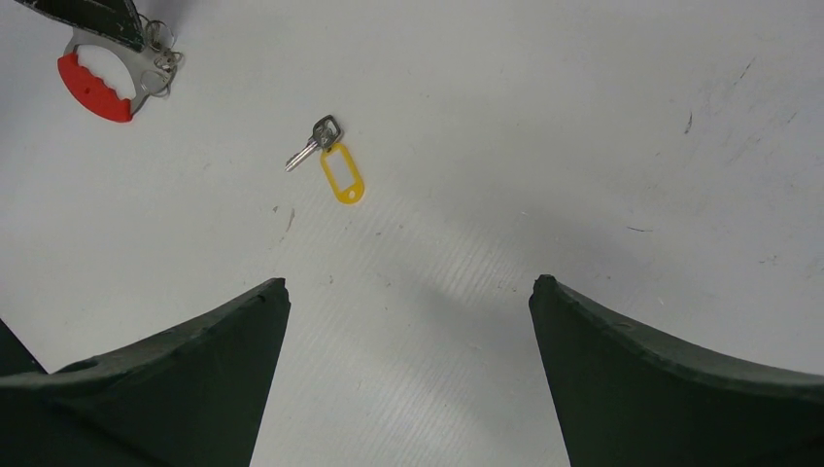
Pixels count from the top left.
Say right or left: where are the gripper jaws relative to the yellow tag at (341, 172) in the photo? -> Right.
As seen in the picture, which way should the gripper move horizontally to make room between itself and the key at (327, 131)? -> Right.
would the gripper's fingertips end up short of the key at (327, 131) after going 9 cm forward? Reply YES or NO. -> YES.
